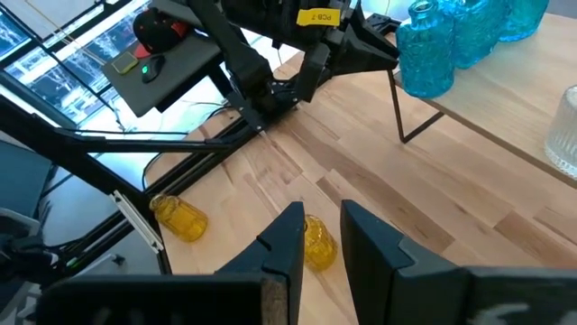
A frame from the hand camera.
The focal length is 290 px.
The distance from the camera to point (x=291, y=123) is 67.5 centimeters.
Seen from the camera, point (x=558, y=171) lies at a depth of 26.5 centimeters.
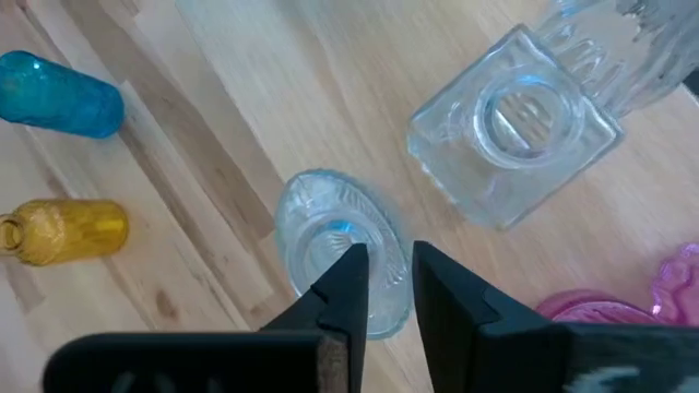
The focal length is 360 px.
The distance from the camera to point (x=430, y=260) is 9.1 centimeters.
Seen from the camera, point (x=143, y=301) lies at a depth of 37.4 centimeters.
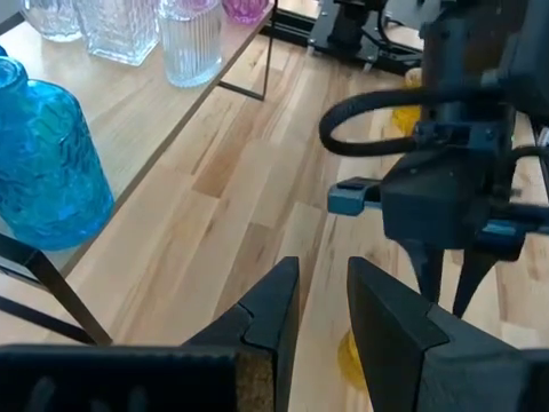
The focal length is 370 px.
The distance from the camera to point (x=108, y=183) is 26.0 centimeters.
Seen from the camera, point (x=228, y=63) lies at a depth of 38.6 centimeters.
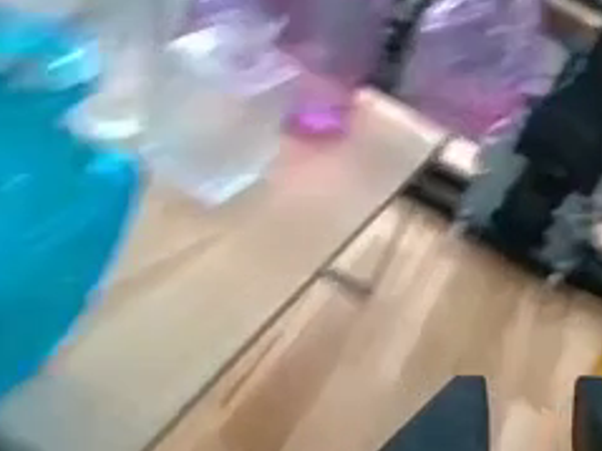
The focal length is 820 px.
The distance from the camera to point (x=6, y=172) is 25.3 centimeters.
Seen from the camera, point (x=399, y=245) lies at a depth of 73.9 centimeters.
